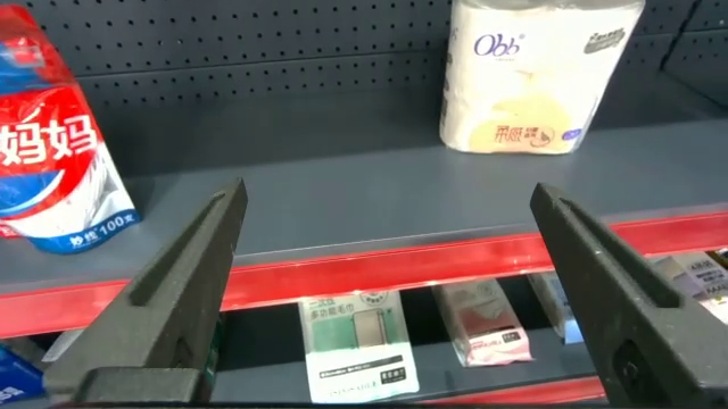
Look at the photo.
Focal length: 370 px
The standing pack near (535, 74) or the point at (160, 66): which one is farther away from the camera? the point at (160, 66)
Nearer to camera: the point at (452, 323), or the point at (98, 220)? the point at (98, 220)
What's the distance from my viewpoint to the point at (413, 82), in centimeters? 53.8 cm
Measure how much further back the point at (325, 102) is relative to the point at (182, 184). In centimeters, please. 11.6 cm
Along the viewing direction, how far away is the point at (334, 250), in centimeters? 32.3 cm
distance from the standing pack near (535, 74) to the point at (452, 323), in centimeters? 47.2 cm
